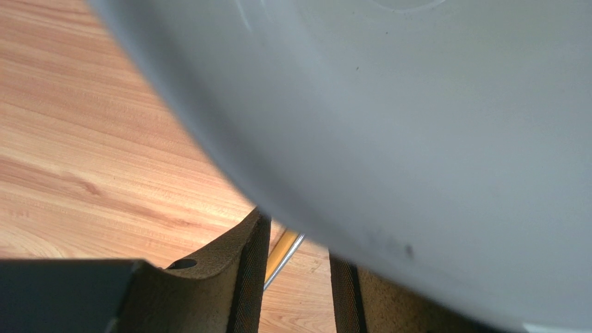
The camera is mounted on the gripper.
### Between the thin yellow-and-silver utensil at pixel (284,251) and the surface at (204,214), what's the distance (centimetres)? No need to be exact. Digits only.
6

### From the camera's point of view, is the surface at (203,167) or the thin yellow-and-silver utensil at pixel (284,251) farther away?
thin yellow-and-silver utensil at pixel (284,251)

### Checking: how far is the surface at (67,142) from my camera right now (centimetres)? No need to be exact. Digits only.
16

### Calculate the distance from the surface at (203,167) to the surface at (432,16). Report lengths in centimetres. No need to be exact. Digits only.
13

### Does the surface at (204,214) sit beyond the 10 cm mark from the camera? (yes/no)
Yes.

